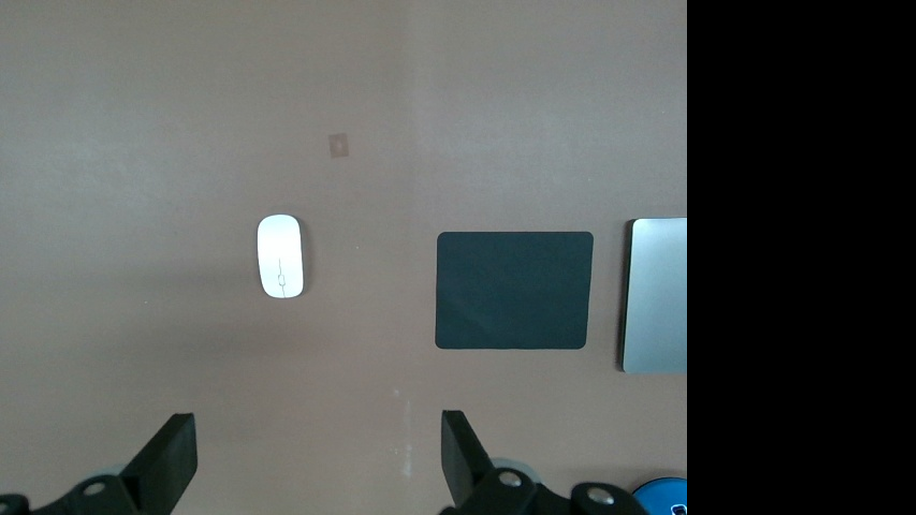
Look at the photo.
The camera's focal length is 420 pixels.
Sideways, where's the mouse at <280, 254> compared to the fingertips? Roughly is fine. 0.08 m left
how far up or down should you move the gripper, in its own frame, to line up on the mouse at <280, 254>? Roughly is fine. 0.04 m up
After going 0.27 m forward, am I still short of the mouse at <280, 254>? Yes
